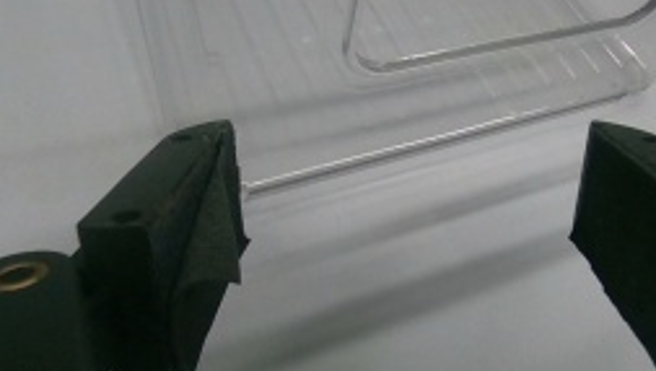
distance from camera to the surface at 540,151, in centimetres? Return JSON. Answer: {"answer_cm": 16.3}
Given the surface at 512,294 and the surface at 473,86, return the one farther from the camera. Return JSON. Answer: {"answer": "surface at 473,86"}
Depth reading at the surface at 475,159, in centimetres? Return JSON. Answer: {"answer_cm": 15.8}
